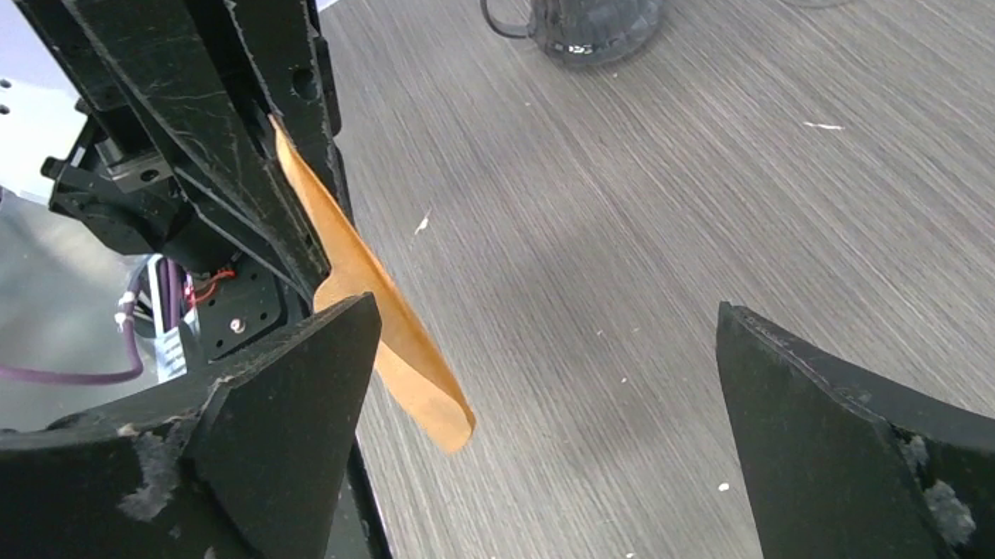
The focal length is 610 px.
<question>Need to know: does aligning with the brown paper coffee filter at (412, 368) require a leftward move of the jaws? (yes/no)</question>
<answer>Yes.</answer>
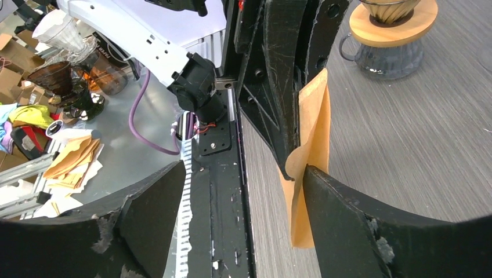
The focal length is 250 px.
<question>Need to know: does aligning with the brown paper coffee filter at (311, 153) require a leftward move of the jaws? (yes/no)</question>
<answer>No.</answer>
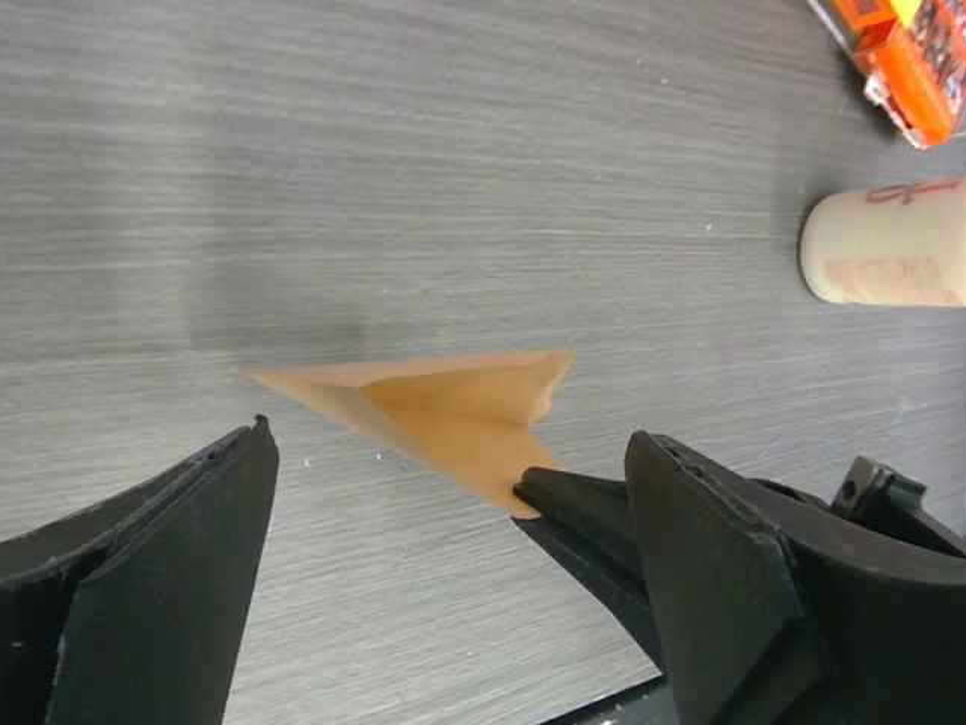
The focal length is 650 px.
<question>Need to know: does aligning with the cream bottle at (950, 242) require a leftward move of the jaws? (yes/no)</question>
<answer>No.</answer>
